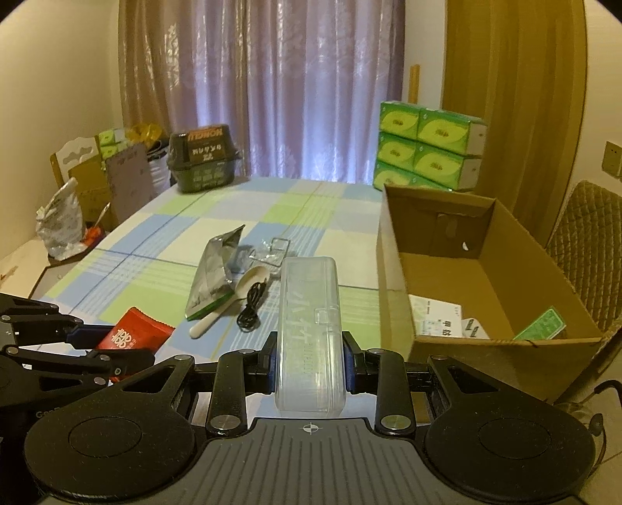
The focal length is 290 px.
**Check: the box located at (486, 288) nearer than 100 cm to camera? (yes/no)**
Yes

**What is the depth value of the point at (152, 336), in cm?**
19.0 cm

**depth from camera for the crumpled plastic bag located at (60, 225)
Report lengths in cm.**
92.1 cm

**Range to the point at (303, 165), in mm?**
1677 mm

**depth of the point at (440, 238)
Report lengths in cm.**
48.7 cm

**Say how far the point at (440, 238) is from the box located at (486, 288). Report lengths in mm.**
122 mm

